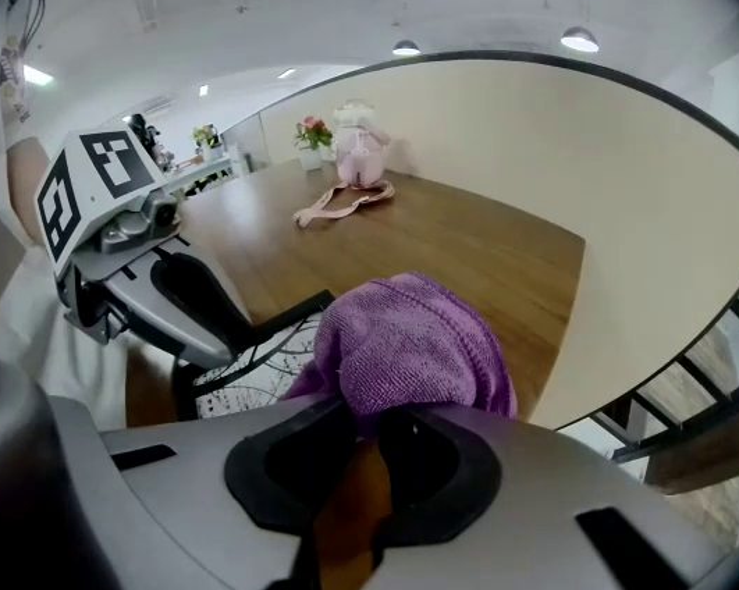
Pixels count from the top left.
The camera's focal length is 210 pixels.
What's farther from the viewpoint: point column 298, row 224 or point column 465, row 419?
point column 298, row 224

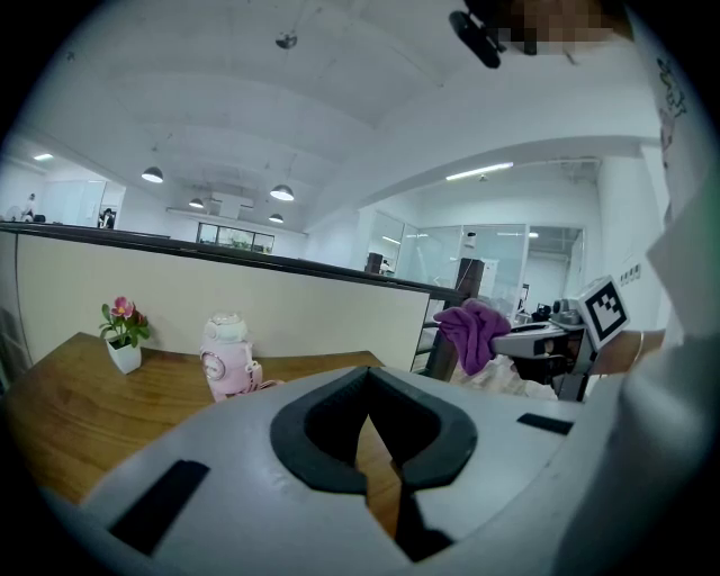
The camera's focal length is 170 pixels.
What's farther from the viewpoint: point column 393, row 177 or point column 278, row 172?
point column 278, row 172

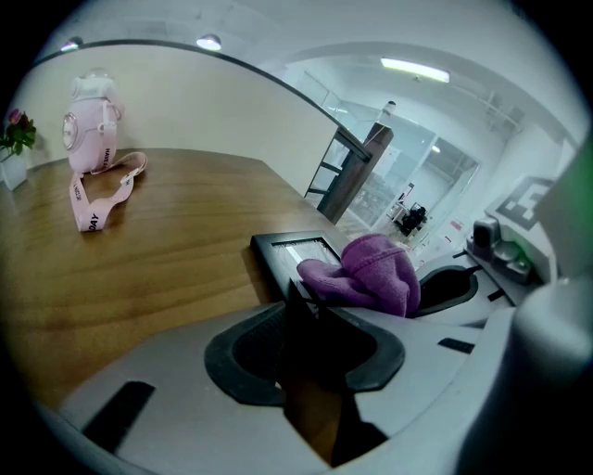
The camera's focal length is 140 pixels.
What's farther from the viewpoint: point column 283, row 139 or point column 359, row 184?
point column 359, row 184

